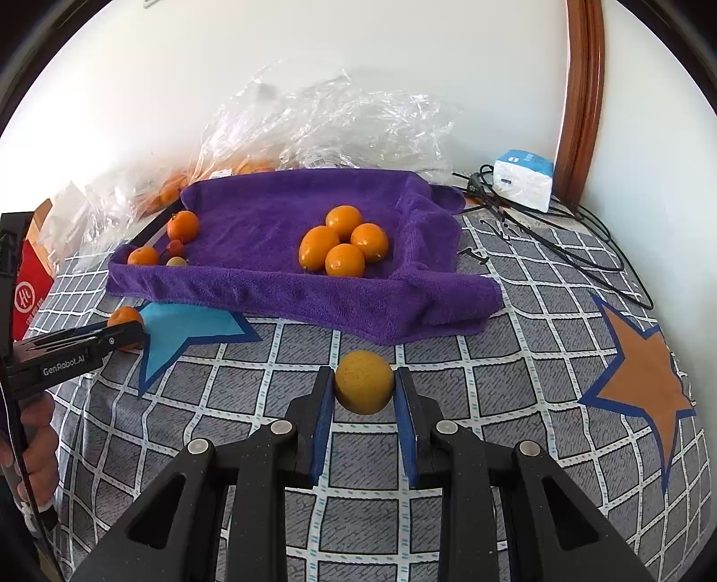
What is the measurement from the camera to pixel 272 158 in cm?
38.7

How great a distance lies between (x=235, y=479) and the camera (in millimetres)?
62

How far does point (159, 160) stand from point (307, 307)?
572mm

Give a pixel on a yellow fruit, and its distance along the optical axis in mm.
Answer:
[364, 381], 106 mm

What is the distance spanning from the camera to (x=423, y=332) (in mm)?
181

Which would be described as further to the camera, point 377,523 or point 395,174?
point 395,174

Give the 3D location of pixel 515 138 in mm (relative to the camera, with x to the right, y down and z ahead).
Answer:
(284, -314, 392)

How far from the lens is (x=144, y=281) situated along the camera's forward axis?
20.3 cm

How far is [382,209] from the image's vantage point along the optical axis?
29.6 centimetres

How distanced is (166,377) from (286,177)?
0.279 m

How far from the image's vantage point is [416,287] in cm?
16.5

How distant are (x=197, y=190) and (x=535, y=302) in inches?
17.66

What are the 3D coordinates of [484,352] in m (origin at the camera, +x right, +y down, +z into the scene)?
(0.079, 0.031, 0.168)

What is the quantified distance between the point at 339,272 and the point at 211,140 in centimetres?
40.0

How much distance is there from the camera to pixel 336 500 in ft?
0.374

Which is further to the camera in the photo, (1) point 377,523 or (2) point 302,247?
(2) point 302,247

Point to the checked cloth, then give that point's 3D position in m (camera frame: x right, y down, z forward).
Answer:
(515,349), at (0.100, 0.030, 0.162)

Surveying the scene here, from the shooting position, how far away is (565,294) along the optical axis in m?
0.202
